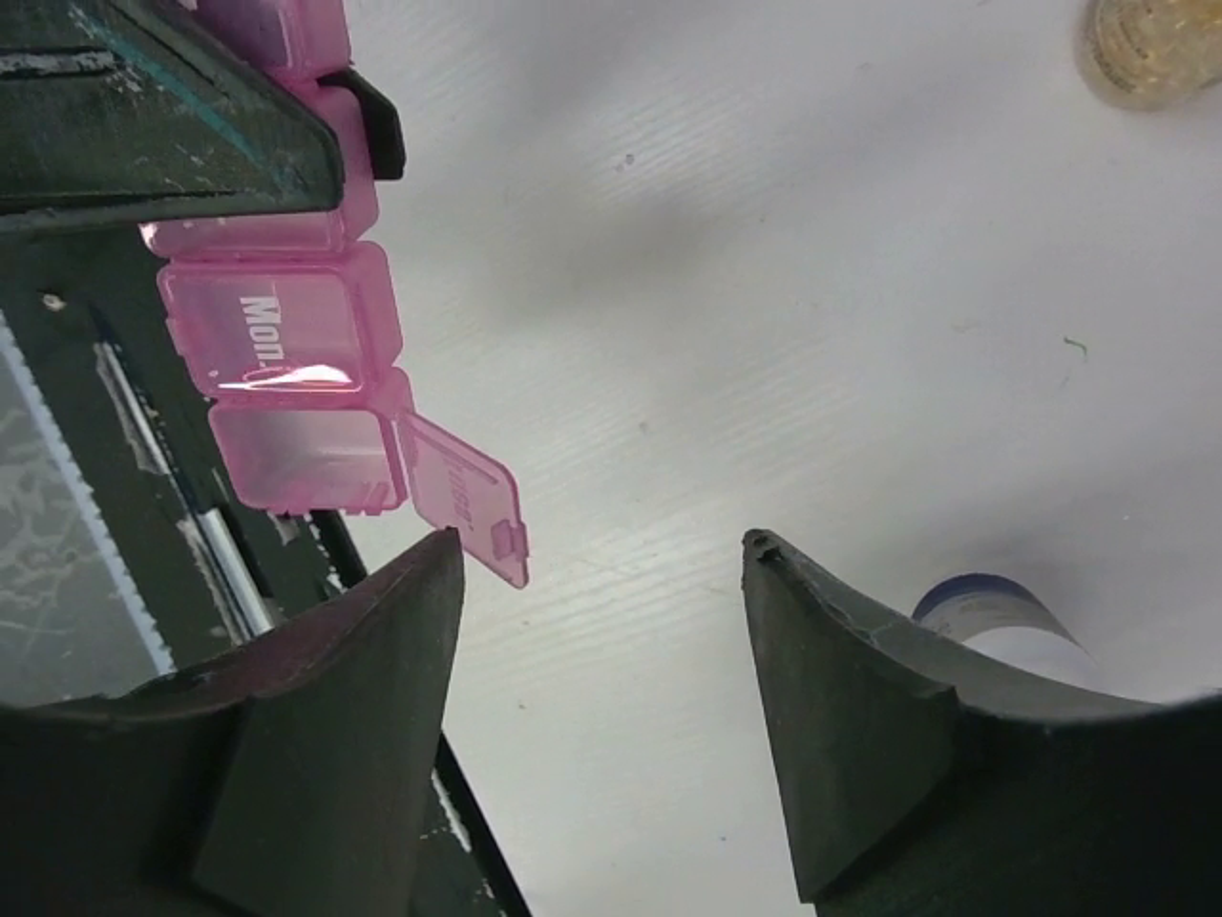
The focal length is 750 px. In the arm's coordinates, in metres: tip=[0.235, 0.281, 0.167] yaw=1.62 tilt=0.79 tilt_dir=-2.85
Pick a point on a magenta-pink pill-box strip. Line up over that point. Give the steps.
Magenta-pink pill-box strip: pixel (287, 333)
Spot straight below the gripper: (695, 454)
Offset right in the picture ≈ -0.057 m
Offset up in the picture ≈ 0.042 m
Picture right, in the arm's axes = (cos(yaw), sin(yaw)) = (cos(1.62), sin(1.62)) = (-0.049, 0.999)
Picture up, in the arm's axes = (-sin(yaw), cos(yaw)) = (-0.999, -0.049)
Move = offset right · picture right + offset up · picture up = -0.057 · (-0.049, 0.999) + 0.042 · (-0.999, -0.049) = (-0.039, -0.059) m
Target = tip + move = (0.235, 0.281) + (-0.039, -0.059) = (0.196, 0.222) m
Length of the move = √((-0.039)² + (-0.059)²) = 0.071 m
Lined up before moving (within 0.02 m)? 0.071 ≥ 0.02, so no
